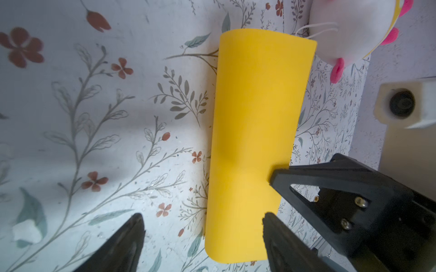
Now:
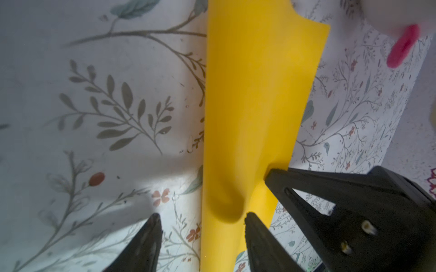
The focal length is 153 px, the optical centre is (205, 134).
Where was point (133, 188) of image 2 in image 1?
[182, 147]
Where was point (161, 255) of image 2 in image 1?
[193, 204]
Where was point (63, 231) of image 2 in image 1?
[144, 168]
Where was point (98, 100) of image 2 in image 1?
[173, 89]
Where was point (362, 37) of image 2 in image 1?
[316, 64]
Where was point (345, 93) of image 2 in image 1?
[309, 102]
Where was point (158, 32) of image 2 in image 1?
[204, 54]
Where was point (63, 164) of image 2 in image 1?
[152, 123]
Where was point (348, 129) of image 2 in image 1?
[315, 130]
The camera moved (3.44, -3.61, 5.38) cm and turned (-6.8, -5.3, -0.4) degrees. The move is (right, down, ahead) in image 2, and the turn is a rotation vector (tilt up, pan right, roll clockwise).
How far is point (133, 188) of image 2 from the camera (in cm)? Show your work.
In image 1: (182, 147)
Lens distortion: small
Without the rotation = (182, 147) rotated by (6.8, 5.3, 0.4) degrees = (196, 129)
Shift in x = 196 - 133 = 63 px
Pixels from centre = 196 - 205 = -9 px
Depth = (focal length · move right - pixels from centre · move ahead) / shift = (153 · 3.44 - (-9) · 5.38) / 63 = (526.32 - (-48.42)) / 63 = 574.74 / 63 = 9.1 cm
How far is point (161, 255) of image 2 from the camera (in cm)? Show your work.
In image 1: (193, 204)
Lens distortion: small, but non-square pixels can throw off triangulation
Estimated depth ≈ 11.5 cm
